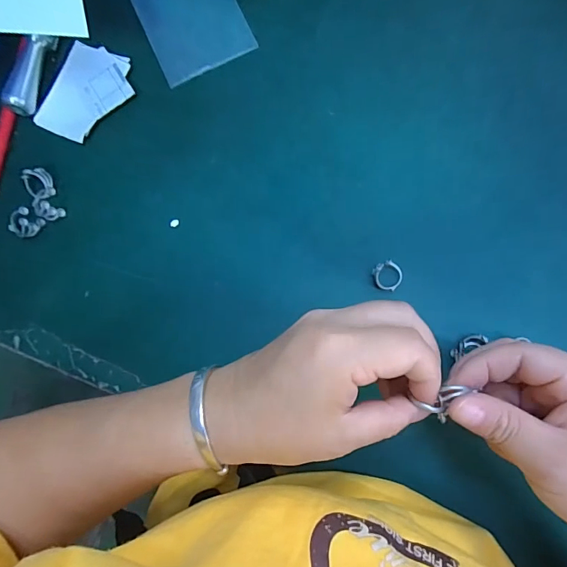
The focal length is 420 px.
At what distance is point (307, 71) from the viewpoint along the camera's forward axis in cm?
35.8

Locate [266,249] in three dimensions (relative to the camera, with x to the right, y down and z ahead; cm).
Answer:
(-1.2, -2.6, 33.7)

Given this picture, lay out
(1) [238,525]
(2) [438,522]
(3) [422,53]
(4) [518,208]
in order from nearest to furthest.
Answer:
(1) [238,525]
(2) [438,522]
(4) [518,208]
(3) [422,53]

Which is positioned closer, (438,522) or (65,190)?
(438,522)

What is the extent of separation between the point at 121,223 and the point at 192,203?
2.37 inches

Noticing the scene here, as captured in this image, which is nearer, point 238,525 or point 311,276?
point 238,525

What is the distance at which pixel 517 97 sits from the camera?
33.3 centimetres

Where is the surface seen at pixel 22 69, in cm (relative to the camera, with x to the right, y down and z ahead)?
(-20.3, -16.7, 36.5)

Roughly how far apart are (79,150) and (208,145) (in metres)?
0.104

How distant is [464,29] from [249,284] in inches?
10.98

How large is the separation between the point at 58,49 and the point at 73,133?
7.4 centimetres

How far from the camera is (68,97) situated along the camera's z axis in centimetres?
37.0

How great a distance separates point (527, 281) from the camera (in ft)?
0.997

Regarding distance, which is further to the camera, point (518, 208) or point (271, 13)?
point (271, 13)

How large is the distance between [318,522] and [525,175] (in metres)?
0.298

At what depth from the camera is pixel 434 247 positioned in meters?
0.318

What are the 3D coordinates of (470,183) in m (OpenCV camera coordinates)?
(0.150, -0.079, 0.324)

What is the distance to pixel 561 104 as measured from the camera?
0.324 m

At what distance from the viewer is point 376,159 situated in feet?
1.094

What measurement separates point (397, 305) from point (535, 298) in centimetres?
16.8

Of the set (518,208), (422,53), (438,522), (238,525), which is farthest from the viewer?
(422,53)

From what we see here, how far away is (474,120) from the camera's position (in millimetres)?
335

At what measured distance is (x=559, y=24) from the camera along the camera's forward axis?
0.335 metres
